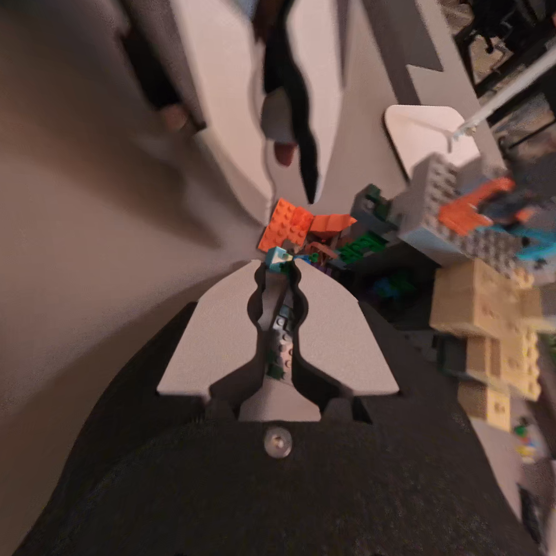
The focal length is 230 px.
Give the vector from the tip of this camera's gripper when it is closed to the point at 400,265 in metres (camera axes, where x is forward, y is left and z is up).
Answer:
(0.013, -0.083, 0.000)

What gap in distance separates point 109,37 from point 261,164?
0.556 feet

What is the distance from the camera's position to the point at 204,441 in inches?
1.95

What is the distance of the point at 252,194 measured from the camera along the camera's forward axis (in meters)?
0.119

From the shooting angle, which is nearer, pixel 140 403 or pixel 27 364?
pixel 140 403

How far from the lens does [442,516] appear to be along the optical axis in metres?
0.040

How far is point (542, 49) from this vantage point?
4.273 ft

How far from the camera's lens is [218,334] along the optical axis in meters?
0.080

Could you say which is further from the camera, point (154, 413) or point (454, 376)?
point (454, 376)

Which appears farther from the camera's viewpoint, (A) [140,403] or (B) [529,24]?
(B) [529,24]

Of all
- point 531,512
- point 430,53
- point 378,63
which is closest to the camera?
point 531,512

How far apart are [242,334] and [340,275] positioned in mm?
132

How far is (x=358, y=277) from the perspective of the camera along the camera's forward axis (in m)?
0.192

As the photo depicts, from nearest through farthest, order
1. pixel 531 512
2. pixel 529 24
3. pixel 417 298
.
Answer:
pixel 417 298, pixel 531 512, pixel 529 24

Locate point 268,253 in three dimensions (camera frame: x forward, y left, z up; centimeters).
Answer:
(14.9, 0.6, 1.6)

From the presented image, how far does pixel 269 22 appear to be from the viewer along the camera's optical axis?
113mm

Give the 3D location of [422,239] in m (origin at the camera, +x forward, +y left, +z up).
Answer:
(0.108, -0.067, 0.018)

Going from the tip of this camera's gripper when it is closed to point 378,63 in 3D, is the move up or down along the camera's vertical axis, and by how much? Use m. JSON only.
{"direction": "up", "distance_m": 0.254}

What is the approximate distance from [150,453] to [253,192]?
4.22 inches

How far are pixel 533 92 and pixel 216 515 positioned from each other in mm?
2021

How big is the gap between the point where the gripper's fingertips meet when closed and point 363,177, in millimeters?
157

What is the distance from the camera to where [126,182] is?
0.152m

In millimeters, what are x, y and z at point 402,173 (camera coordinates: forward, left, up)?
(259, -138, 116)

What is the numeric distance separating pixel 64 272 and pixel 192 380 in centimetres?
11.9

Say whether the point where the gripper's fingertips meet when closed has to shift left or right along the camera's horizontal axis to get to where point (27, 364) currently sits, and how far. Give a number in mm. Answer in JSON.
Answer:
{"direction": "left", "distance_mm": 126}

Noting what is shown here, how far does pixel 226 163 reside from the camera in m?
0.107

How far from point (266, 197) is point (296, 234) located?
0.234 ft
